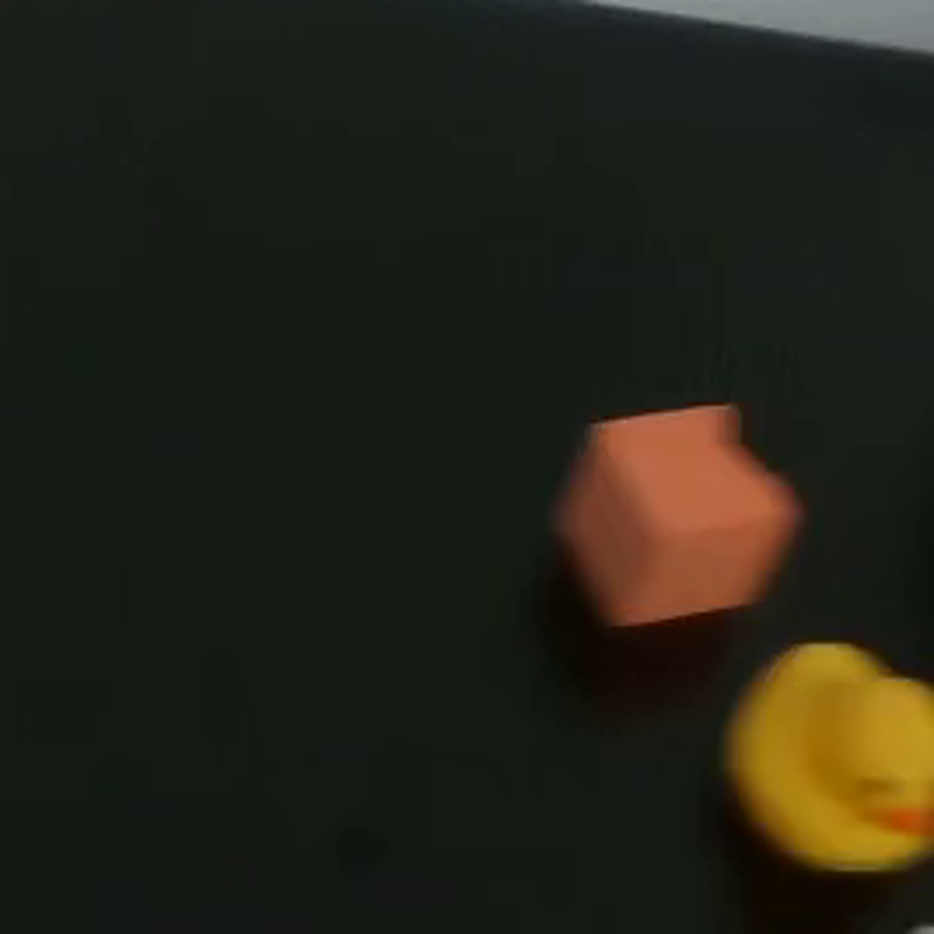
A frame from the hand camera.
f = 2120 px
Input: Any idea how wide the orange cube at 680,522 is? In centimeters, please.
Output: 6cm
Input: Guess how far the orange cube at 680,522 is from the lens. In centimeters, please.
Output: 54cm
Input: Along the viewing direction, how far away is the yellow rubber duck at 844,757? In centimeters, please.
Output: 50cm
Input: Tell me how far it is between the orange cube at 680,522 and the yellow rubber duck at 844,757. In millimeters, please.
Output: 69mm
